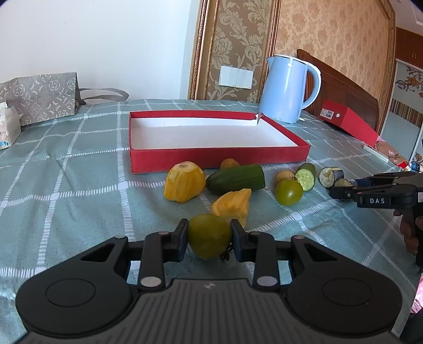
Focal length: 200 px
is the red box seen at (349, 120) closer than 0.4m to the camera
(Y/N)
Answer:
N
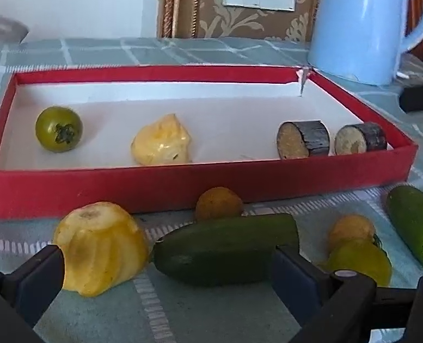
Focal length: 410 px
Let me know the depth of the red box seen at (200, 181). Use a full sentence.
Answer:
In camera coordinates, the red box seen at (200, 181) has a depth of 0.236m.
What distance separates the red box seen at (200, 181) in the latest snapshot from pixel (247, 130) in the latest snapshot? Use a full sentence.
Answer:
The distance from the red box seen at (200, 181) in the latest snapshot to pixel (247, 130) in the latest snapshot is 0.134m.
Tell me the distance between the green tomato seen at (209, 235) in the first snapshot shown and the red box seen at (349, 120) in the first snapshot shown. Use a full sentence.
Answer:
The segment joining the green tomato seen at (209, 235) in the first snapshot shown and the red box seen at (349, 120) in the first snapshot shown has a length of 0.842m.
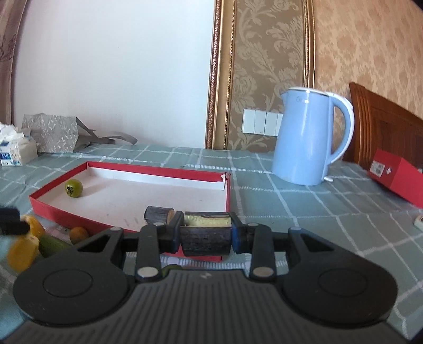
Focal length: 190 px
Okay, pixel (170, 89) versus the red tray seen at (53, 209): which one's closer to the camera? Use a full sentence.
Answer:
Of pixel (170, 89) and the red tray seen at (53, 209), the camera is closer to the red tray seen at (53, 209).
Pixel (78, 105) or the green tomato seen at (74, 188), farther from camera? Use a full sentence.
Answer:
Of pixel (78, 105) and the green tomato seen at (74, 188), the one sitting further away is pixel (78, 105).
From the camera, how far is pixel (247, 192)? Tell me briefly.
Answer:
The estimated depth of pixel (247, 192) from the camera is 0.387m.
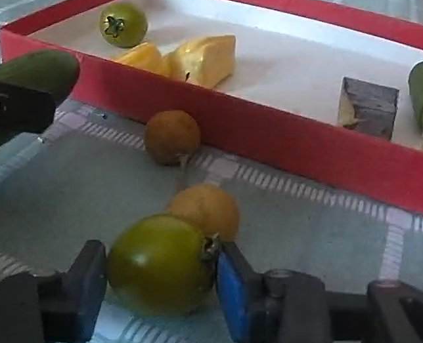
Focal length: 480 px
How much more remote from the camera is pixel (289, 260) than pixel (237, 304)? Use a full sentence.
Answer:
Subtracting the depth of pixel (237, 304) from that of pixel (289, 260) gives 0.090m.
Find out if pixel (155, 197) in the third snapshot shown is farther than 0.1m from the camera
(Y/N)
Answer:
Y
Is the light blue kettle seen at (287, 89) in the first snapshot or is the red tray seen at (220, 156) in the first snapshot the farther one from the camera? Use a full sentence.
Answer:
Comparing how far the light blue kettle seen at (287, 89) in the first snapshot and the red tray seen at (220, 156) in the first snapshot are from the camera, the farther is the light blue kettle.
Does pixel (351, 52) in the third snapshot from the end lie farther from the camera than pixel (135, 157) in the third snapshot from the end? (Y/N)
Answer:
Y
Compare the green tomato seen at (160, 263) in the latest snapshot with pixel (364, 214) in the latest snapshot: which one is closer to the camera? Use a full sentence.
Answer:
In the depth comparison of the green tomato seen at (160, 263) in the latest snapshot and pixel (364, 214) in the latest snapshot, the closer one is the green tomato seen at (160, 263) in the latest snapshot.
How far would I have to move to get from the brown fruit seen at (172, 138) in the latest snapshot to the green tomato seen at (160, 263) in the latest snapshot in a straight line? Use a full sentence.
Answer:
Going straight from the brown fruit seen at (172, 138) in the latest snapshot to the green tomato seen at (160, 263) in the latest snapshot covers 0.109m.
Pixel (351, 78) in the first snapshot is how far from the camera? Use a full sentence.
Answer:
In camera coordinates, pixel (351, 78) in the first snapshot has a depth of 1.255m.
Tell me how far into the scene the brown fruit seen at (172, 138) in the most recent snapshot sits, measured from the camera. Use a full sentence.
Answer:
Along the camera's viewing axis, the brown fruit seen at (172, 138) in the most recent snapshot is 0.230m out.
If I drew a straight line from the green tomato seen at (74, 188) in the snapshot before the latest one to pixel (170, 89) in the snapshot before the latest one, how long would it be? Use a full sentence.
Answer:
The green tomato seen at (74, 188) in the snapshot before the latest one and pixel (170, 89) in the snapshot before the latest one are 0.594m apart.
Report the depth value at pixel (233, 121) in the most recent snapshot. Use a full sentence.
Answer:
Seen from the camera, pixel (233, 121) in the most recent snapshot lies at a depth of 0.235m.
